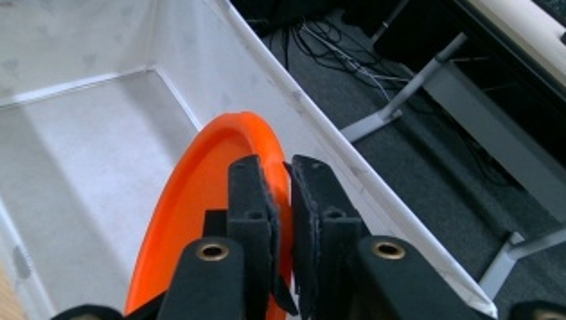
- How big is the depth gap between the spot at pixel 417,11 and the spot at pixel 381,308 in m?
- The spot at pixel 417,11 is farther by 1.61 m.
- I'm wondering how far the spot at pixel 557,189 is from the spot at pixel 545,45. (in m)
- Best guess: 0.68 m.
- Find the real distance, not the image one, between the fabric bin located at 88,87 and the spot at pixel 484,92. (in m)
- Around 1.45 m, point to point.
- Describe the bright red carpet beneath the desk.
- The carpet beneath the desk is dark grey, not bright red.
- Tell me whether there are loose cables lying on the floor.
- Yes, there are cables lying on the dark floor.
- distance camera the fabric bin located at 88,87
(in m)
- The fabric bin located at 88,87 sits about 0.48 m away.
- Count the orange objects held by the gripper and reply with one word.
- One
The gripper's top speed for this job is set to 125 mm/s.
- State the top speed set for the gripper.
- The gripper's top speed is set to 125 mm/s.
